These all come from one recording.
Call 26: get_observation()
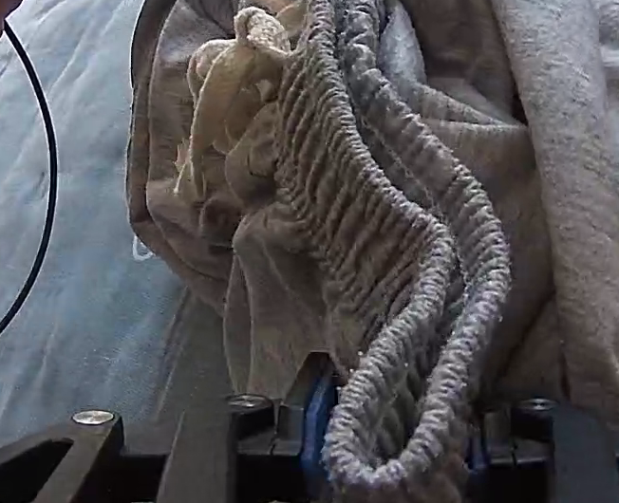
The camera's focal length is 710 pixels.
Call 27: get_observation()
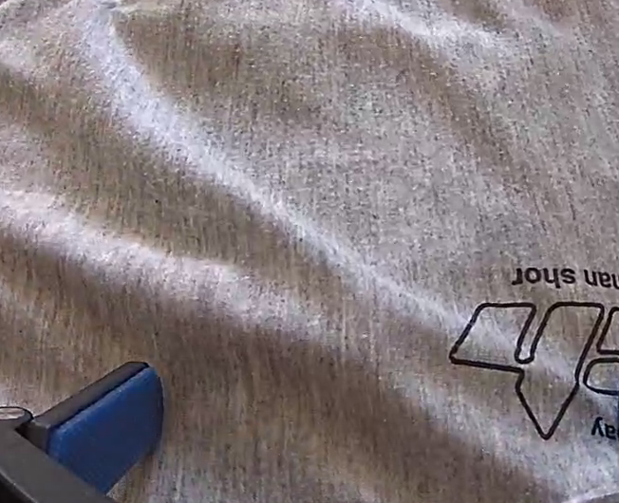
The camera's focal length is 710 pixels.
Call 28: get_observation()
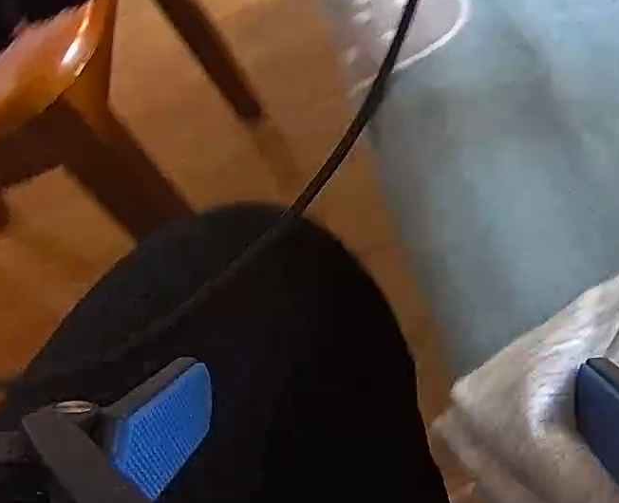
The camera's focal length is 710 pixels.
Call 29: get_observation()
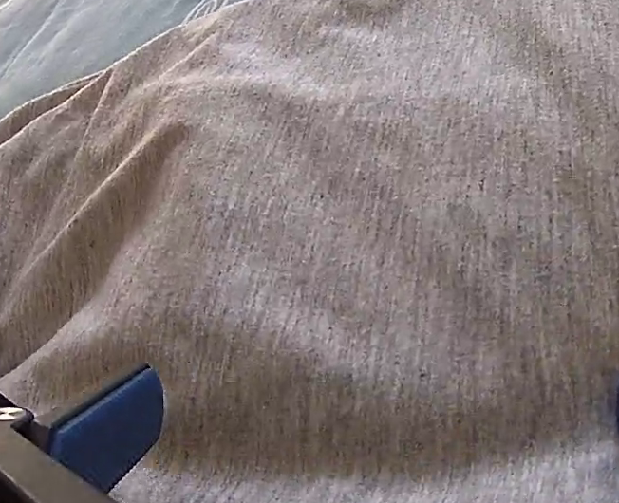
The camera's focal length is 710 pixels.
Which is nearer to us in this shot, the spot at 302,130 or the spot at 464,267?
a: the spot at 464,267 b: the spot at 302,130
a
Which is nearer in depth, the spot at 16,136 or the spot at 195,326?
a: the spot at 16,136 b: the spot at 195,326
b
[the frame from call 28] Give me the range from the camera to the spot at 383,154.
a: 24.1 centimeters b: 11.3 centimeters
a
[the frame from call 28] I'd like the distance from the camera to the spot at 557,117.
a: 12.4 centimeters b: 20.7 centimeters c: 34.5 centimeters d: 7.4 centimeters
b
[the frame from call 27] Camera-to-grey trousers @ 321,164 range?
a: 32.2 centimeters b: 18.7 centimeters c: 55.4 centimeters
b
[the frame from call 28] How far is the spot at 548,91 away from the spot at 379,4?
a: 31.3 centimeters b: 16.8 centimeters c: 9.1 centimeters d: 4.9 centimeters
c
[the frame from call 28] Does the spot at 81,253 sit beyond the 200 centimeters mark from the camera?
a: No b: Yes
a
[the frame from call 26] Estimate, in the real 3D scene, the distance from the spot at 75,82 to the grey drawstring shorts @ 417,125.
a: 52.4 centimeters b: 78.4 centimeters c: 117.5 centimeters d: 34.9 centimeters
a
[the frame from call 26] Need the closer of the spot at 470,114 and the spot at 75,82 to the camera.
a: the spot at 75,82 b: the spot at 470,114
b
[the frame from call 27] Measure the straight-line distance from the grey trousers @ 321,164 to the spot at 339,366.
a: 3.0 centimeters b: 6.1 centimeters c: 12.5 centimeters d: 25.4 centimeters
b
